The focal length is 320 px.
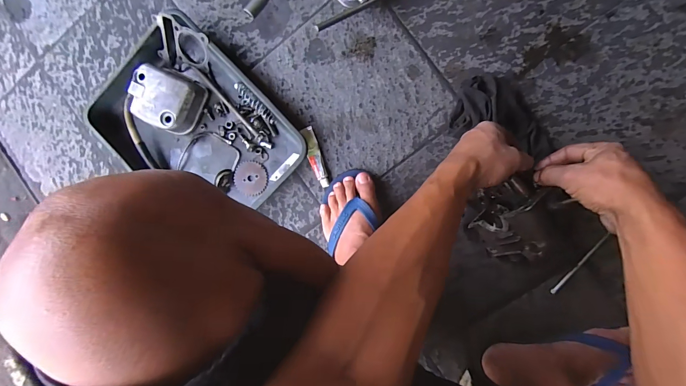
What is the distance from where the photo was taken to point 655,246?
10.53 inches

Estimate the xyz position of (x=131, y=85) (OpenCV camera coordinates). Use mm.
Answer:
(-366, -187, 551)

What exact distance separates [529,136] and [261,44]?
1.583 ft

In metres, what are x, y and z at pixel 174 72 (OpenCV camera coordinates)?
(-0.304, -0.219, 0.576)

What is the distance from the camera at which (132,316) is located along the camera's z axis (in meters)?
0.152

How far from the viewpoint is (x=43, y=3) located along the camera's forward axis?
2.058 feet

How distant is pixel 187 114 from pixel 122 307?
0.488 metres

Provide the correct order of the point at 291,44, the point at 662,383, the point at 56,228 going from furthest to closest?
the point at 291,44 → the point at 662,383 → the point at 56,228

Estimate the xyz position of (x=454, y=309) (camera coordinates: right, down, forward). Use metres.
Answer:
(0.195, 0.205, 0.557)

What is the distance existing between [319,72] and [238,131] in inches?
7.15

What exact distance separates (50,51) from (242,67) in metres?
0.403

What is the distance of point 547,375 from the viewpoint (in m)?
0.437

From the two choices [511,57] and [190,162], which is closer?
[511,57]

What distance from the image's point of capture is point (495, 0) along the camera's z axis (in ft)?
1.688

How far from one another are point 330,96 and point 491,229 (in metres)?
0.340

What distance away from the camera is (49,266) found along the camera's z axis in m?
0.139

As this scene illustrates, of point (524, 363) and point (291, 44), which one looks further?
point (291, 44)

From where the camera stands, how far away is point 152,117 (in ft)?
1.798

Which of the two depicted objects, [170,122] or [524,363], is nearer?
[524,363]

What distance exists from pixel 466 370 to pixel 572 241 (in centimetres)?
27.9

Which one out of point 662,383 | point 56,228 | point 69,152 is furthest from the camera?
point 69,152

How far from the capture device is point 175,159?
0.614 metres

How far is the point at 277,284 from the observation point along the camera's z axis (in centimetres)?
22.6
